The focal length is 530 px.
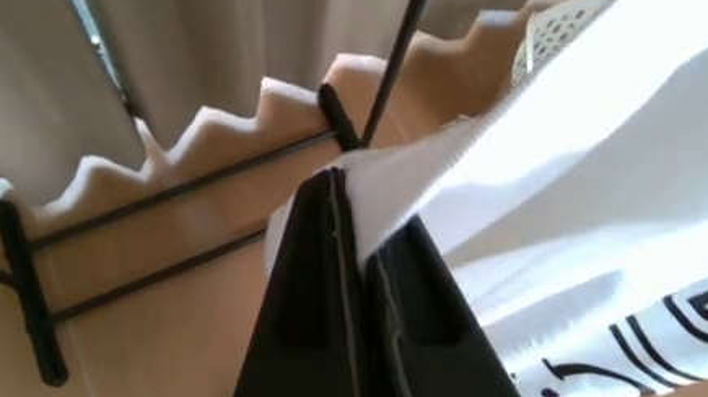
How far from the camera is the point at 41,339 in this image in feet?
3.143

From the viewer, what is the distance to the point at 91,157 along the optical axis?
1151 mm

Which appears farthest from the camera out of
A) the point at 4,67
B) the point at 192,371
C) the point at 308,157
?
the point at 308,157

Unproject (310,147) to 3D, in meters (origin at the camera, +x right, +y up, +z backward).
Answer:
(-0.108, 0.119, -1.236)

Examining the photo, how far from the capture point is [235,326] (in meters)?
1.042

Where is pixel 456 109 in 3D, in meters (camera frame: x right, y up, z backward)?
(0.241, 0.213, -1.305)

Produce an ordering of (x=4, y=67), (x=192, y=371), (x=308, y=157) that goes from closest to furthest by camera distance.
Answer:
(x=4, y=67) → (x=192, y=371) → (x=308, y=157)

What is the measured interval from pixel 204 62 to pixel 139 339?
569 mm

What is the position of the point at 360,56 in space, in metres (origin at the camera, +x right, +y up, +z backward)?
(0.010, 0.340, -1.275)

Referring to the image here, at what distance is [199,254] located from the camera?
1.095 m

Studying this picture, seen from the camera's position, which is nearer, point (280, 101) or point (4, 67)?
point (4, 67)

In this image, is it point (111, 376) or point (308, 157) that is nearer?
point (111, 376)

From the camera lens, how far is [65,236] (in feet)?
3.527

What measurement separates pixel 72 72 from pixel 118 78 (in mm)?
80

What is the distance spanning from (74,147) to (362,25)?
2.213ft

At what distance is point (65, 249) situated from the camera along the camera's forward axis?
1.069 metres

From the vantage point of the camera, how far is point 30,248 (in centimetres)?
105.7

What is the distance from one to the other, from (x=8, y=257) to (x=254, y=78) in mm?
638

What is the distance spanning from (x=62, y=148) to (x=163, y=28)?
0.370m

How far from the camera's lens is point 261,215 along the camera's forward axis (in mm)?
1152

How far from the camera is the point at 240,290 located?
1073 millimetres

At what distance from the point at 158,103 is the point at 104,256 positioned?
13.74 inches
